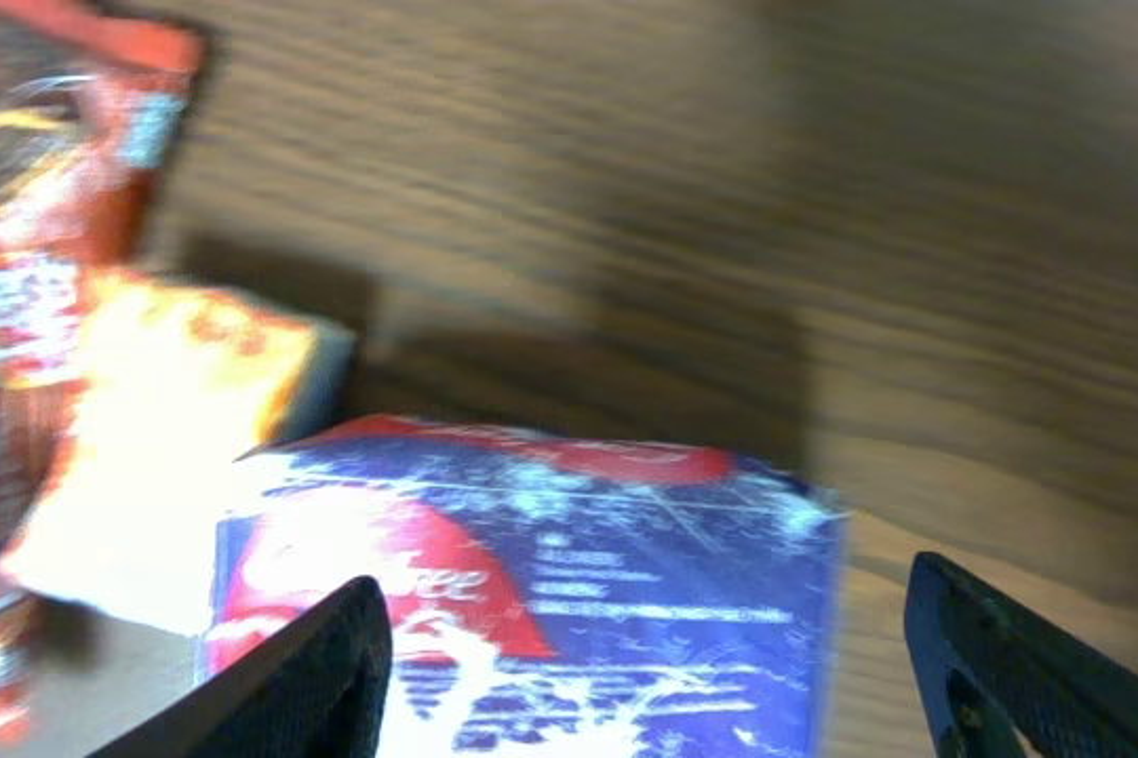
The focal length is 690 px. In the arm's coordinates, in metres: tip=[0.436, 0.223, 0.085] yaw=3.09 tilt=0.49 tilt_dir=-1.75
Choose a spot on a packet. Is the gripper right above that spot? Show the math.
Packet: pixel (605, 571)
Spot straight below the gripper: (619, 578)
Offset right in the picture: about -0.003 m
Offset up in the picture: about 0.001 m
Picture right, in the arm's axes = (cos(yaw), sin(yaw)) = (cos(3.09), sin(3.09)) = (-0.999, 0.052)
Picture up, in the arm's axes = (-sin(yaw), cos(yaw)) = (-0.052, -0.999)
Move = offset right * picture right + offset up * picture up = -0.003 * (-0.999, 0.052) + 0.001 * (-0.052, -0.999) = (0.003, -0.001) m
New position = tip + move = (0.436, 0.223) + (0.003, -0.001) = (0.439, 0.222) m
Distance to move = sqrt(0.003^2 + (-0.001)^2) = 0.003 m
Lined up (within 0.02 m)? 0.003 < 0.02, so yes
